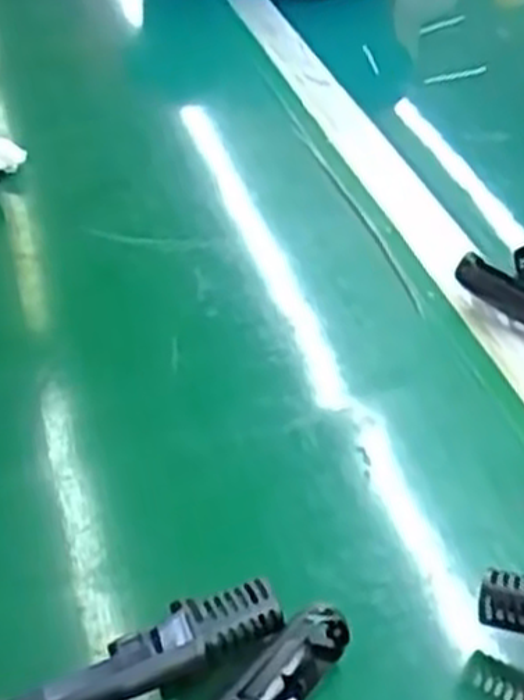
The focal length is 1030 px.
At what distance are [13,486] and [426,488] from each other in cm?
20.3

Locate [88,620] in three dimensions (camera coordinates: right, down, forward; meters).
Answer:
(-0.074, 0.115, 0.462)

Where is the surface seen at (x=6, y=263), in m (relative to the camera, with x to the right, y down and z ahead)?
(-0.164, -0.056, 0.666)

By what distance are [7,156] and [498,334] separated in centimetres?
36.9

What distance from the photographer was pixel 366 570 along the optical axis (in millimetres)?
483

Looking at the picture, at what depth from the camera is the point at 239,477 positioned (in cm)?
52.3

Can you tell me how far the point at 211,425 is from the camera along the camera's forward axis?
0.55m

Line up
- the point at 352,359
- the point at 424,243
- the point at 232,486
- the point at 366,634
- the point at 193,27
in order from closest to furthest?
the point at 366,634
the point at 232,486
the point at 352,359
the point at 424,243
the point at 193,27

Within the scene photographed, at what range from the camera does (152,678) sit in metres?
0.42

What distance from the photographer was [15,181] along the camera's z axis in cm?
73.6

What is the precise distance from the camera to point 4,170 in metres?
0.73

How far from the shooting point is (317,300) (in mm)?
635

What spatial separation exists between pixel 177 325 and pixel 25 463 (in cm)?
12.6

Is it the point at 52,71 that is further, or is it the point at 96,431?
the point at 52,71

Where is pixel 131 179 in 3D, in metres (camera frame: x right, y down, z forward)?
(-0.094, -0.122, 0.737)

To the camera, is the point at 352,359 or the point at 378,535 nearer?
the point at 378,535

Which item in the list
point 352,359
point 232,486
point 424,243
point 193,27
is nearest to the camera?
point 232,486

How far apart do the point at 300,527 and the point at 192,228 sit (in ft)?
0.87

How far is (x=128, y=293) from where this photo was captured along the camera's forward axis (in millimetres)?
636

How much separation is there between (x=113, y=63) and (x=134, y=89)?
1.56 inches

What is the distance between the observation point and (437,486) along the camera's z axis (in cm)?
52.5

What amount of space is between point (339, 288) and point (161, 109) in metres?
0.45

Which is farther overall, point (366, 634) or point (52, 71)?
point (52, 71)
